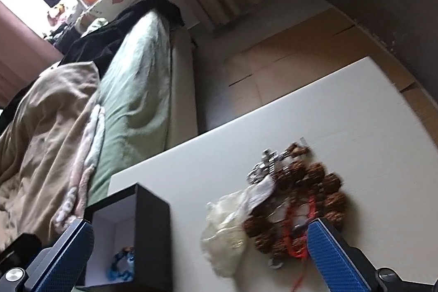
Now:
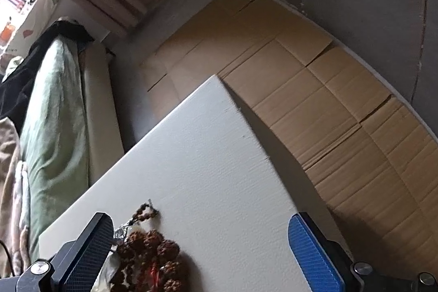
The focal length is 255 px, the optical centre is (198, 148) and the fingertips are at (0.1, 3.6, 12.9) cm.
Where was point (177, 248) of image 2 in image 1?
[339, 183]
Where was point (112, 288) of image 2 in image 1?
[249, 221]
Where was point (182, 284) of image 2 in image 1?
[343, 217]
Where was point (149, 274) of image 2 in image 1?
[303, 207]
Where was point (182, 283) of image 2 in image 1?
[344, 216]
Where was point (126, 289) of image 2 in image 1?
[268, 222]
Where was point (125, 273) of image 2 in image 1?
[271, 205]
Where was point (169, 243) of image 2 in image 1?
[333, 177]
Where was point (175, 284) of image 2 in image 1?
[338, 216]
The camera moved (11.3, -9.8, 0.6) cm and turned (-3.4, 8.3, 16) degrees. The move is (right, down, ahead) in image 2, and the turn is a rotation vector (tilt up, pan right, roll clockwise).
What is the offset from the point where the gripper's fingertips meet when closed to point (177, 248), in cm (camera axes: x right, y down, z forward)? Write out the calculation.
In image 1: (339, 183)
Lens distortion: too large to triangulate
Depth ≈ 20.6 cm
Right of the camera ≈ -1.8 cm
Down from the camera ≈ 8.5 cm
From the fingertips = (right, down, depth) - fingertips = (-1.8, 8.5, 20.6) - (0.1, 3.6, 12.9) = (-1.9, 4.9, 7.7) cm
Between the fingers? no
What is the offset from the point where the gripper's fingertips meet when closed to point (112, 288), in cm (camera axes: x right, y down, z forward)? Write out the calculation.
In image 1: (249, 221)
Lens distortion: too large to triangulate
Depth ≈ 21.0 cm
Right of the camera ≈ -8.4 cm
Down from the camera ≈ 13.6 cm
From the fingertips = (right, down, depth) - fingertips = (-8.4, 13.6, 21.0) - (0.1, 3.6, 12.9) = (-8.5, 10.0, 8.1) cm
Between the fingers? no
